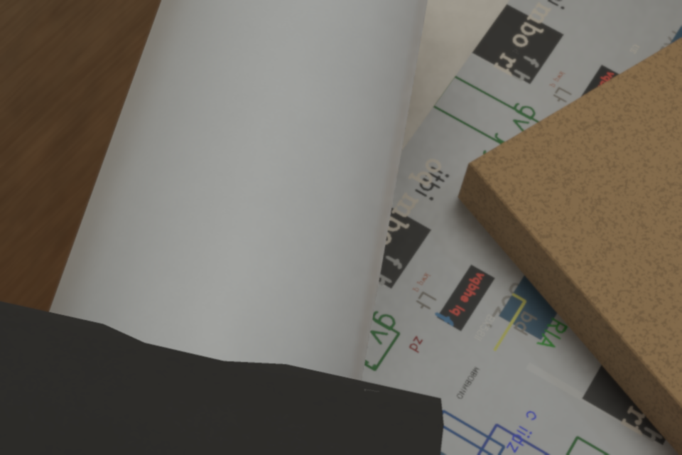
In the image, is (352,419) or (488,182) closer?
(352,419)

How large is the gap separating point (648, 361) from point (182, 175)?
1.699ft

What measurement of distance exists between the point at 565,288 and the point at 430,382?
8.3 centimetres

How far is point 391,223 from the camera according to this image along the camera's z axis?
868 mm

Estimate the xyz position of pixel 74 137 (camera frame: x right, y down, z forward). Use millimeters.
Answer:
(-196, -66, 1215)

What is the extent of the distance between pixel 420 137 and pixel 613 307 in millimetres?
151

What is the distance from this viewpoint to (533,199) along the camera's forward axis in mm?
843

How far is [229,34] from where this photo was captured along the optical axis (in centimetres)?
35.4

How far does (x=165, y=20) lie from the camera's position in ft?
1.225

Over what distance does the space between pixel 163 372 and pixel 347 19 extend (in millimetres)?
118

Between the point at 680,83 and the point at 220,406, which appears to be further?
the point at 680,83

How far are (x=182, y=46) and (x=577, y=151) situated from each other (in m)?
0.529

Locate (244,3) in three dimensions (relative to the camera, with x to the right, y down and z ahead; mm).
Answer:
(-21, -49, 361)

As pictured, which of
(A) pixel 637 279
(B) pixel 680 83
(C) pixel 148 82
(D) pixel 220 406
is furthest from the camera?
(B) pixel 680 83

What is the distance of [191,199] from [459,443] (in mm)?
511

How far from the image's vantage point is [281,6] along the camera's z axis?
361 mm

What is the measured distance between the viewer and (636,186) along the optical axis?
85.4 cm

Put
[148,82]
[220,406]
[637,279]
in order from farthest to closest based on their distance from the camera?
1. [637,279]
2. [148,82]
3. [220,406]

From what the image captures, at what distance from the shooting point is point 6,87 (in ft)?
3.534

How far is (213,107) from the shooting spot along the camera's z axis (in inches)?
13.24

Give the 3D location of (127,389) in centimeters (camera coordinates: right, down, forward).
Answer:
(-3.5, 2.7, 27.3)

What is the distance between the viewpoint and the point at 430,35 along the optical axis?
0.935 m
